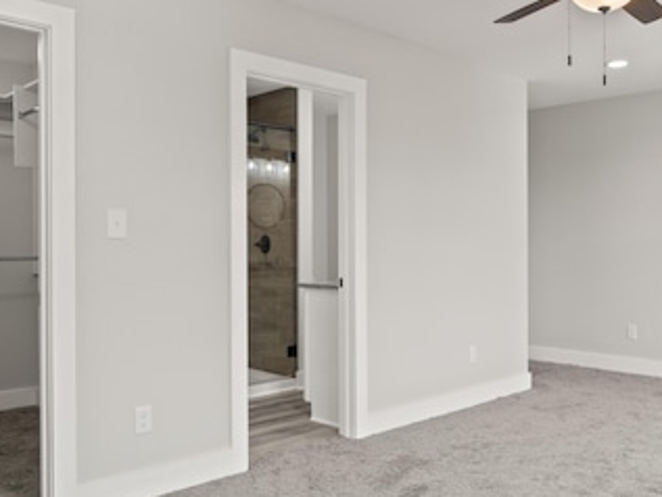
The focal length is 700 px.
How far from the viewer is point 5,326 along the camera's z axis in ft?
17.4

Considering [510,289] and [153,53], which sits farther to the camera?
[510,289]

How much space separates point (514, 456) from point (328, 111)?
3761 millimetres

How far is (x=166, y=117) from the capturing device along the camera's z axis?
3398 millimetres

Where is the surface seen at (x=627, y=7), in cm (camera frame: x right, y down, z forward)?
(126, -102, 281)

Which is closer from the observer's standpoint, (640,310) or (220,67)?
(220,67)

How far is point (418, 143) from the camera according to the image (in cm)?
454

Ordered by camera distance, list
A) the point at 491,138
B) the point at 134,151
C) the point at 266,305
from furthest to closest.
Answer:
the point at 266,305 → the point at 491,138 → the point at 134,151

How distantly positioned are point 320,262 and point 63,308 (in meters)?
3.07

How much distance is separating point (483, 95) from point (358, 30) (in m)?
1.27

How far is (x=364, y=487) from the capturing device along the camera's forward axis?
3256 millimetres

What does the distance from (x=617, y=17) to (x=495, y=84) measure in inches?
53.8

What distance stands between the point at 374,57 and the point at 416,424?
2.29 m

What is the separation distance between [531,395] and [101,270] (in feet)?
10.7

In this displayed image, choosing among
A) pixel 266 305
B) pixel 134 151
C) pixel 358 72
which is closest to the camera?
pixel 134 151

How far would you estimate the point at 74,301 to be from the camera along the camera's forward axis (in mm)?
3102

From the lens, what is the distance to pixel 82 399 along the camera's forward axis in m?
3.14

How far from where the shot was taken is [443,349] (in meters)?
4.67

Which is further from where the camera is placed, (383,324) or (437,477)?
(383,324)

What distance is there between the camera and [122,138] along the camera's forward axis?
326cm

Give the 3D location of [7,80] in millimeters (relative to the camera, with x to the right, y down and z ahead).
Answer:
(-2215, -1168, 5299)

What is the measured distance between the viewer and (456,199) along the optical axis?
4778 millimetres

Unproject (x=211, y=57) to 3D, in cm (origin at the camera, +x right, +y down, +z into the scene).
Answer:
(-56, -93, 356)
